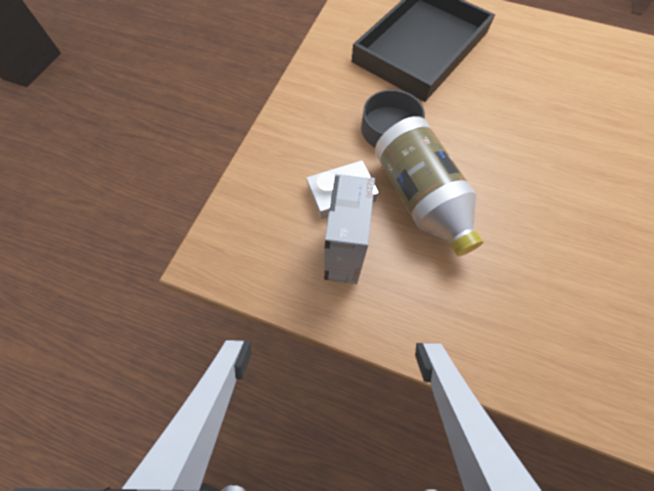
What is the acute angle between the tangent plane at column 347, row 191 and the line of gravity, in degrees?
90
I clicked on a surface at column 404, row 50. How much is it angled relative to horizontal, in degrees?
0
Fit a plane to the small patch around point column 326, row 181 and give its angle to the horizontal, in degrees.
0
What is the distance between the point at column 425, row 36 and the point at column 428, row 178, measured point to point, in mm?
318
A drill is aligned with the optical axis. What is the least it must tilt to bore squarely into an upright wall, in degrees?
66
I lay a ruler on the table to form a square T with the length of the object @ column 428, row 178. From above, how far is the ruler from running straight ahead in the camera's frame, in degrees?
67
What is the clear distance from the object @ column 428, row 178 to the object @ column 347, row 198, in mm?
49
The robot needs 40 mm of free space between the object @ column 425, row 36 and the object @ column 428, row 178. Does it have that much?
yes
